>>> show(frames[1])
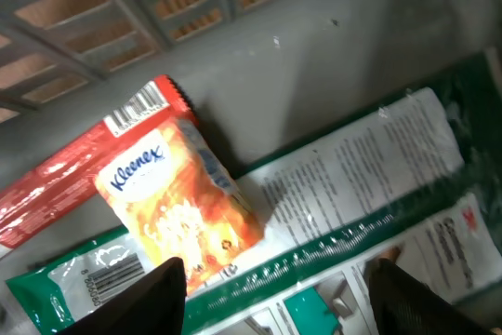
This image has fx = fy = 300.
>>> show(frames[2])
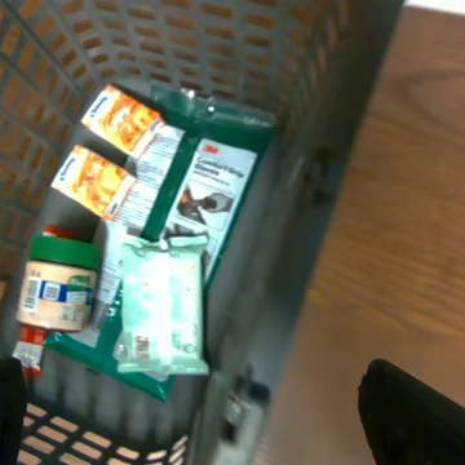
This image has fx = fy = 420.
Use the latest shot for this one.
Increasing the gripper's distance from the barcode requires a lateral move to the right.
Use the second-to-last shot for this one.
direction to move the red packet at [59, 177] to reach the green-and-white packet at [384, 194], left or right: right
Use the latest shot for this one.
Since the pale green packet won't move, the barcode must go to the right in the image to meet it.
